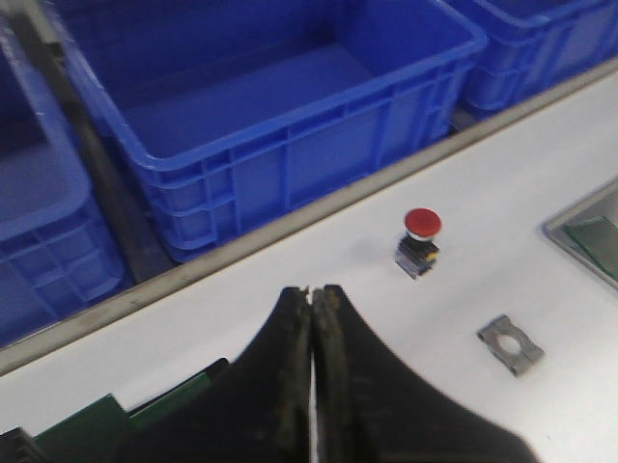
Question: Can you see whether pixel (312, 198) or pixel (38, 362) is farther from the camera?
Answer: pixel (312, 198)

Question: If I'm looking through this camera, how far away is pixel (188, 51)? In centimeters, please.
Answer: 67

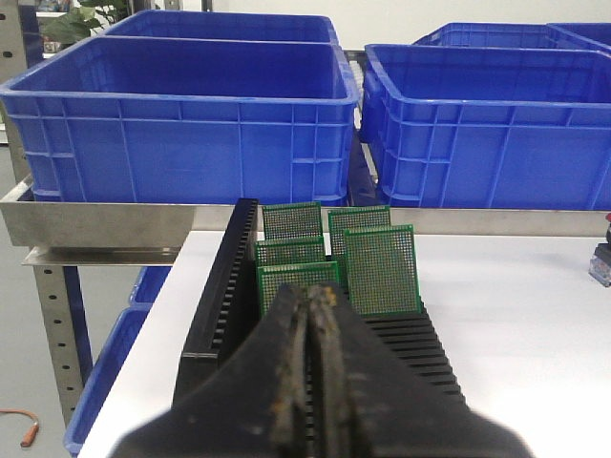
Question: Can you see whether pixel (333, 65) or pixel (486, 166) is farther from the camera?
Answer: pixel (333, 65)

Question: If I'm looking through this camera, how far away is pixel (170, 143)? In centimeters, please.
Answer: 54

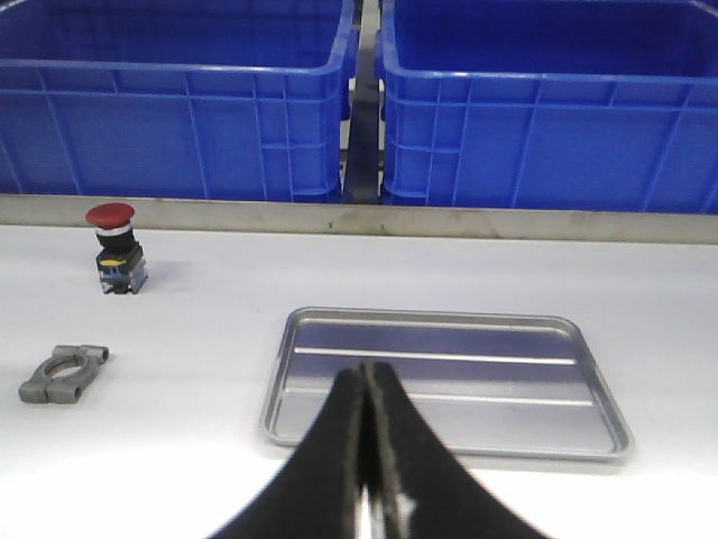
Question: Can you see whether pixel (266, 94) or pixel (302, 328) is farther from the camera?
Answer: pixel (266, 94)

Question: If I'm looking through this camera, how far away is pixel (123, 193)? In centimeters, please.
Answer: 56

